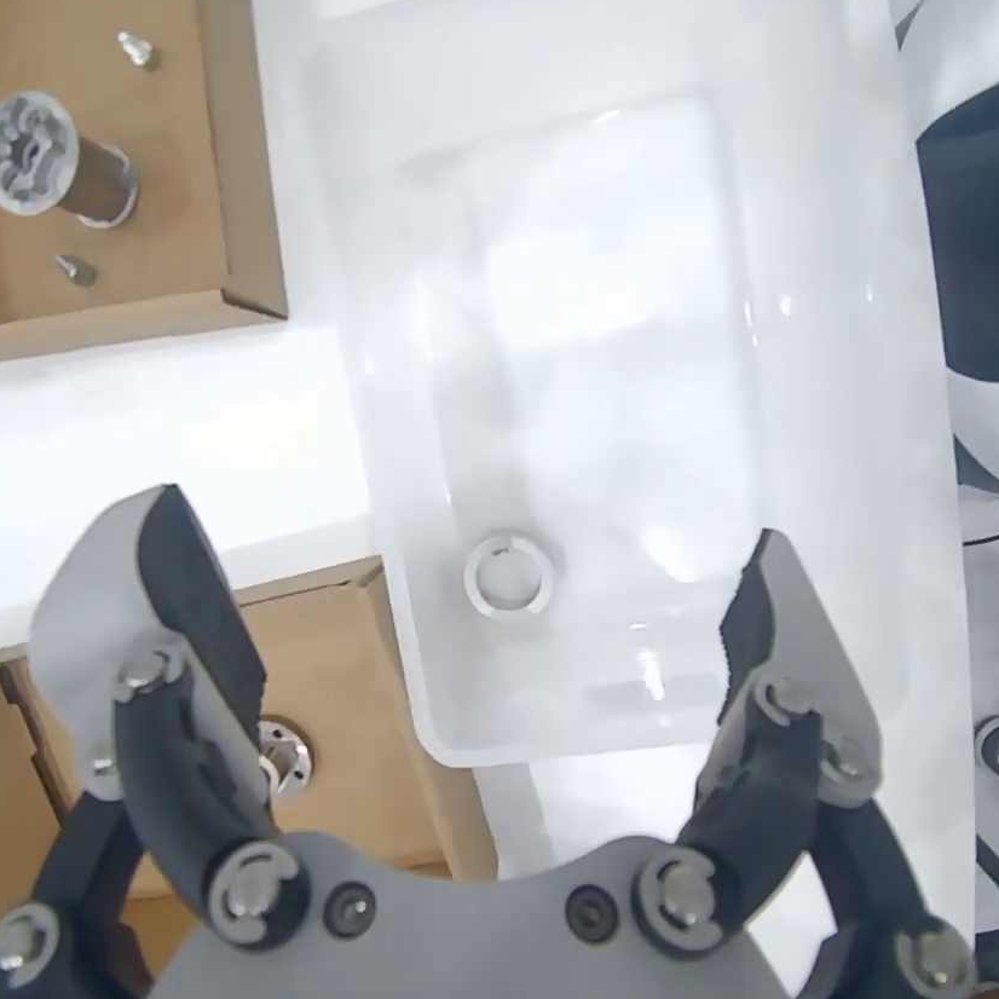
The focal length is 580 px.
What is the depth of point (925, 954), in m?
0.060
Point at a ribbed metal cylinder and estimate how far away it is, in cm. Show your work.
Position in the image: (39, 159)
Edges: (18, 216), (80, 136)
Apparent size = √((80 - 18)² + (216 - 136)²) = 101 px
True size ≈ 5.0 cm
Distance = focal length · true size / apparent size = 580 · 5.0 / 101 = 28.7 cm
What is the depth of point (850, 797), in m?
0.077
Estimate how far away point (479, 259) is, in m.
0.302
